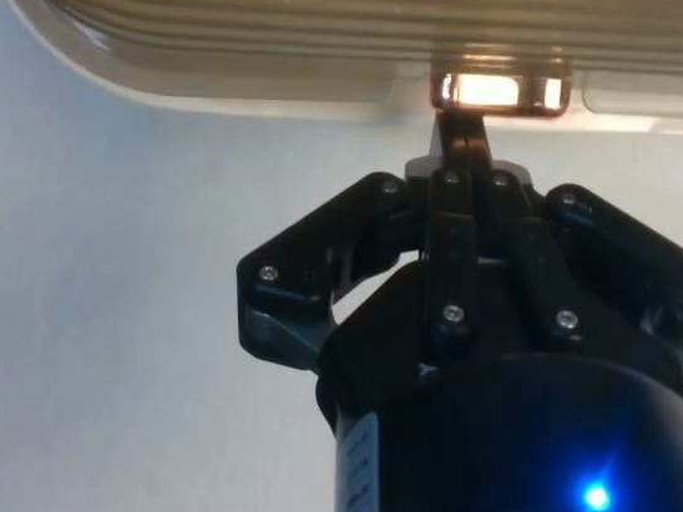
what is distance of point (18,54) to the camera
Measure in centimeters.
43.4 cm
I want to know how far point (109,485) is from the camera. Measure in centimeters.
54.7 cm
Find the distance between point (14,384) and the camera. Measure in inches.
20.1 in
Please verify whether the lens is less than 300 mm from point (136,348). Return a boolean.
False
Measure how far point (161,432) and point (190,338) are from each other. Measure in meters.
0.079 m
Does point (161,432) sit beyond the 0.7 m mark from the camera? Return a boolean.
False
